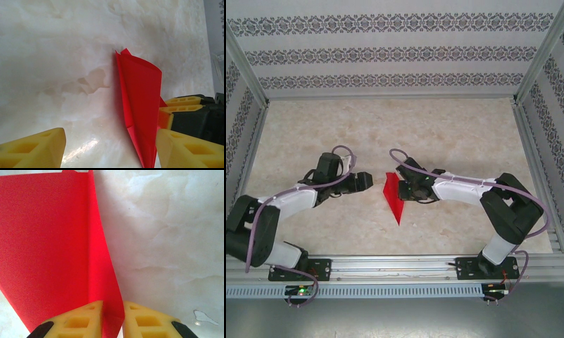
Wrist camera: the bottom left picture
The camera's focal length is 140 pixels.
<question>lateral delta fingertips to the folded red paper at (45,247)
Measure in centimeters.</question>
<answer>4.8 cm left, roughly.</answer>
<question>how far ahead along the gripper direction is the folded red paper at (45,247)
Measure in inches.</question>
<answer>Approximately 0.9 in.</answer>
